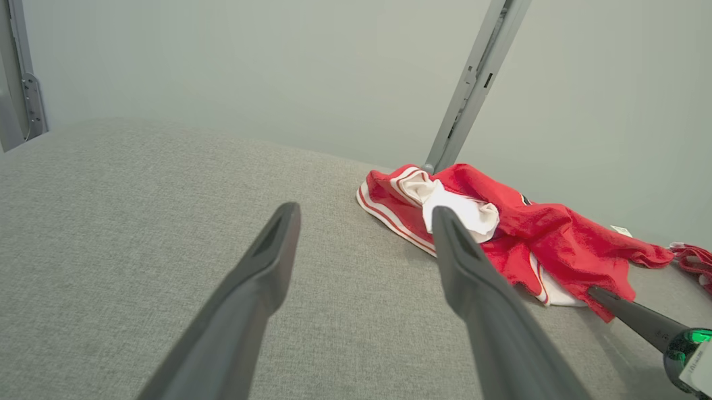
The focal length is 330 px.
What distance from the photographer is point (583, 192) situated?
0.940 metres

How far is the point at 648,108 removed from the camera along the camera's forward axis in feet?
2.665

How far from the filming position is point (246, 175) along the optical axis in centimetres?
36.6

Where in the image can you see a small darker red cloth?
(700,269)

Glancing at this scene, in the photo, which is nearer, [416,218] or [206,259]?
[206,259]

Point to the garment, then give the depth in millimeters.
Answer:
(530,241), 343 millimeters

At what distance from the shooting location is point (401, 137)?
84.4cm

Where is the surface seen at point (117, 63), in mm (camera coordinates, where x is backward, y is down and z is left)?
(-721, -310, 538)

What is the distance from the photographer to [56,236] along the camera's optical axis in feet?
0.781

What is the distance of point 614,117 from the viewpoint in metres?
0.824

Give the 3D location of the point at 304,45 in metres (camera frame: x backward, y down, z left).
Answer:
(-0.721, -0.343, 0.113)

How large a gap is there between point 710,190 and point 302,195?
49.78 inches

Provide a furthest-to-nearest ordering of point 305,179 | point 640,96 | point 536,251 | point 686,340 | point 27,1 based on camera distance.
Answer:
point 640,96 → point 27,1 → point 305,179 → point 536,251 → point 686,340

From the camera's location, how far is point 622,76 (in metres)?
0.772

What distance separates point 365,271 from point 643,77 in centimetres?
92.0

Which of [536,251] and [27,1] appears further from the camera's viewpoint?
[27,1]

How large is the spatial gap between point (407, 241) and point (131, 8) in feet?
2.502

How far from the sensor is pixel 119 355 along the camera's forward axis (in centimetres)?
18.5

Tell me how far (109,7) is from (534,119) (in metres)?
1.005
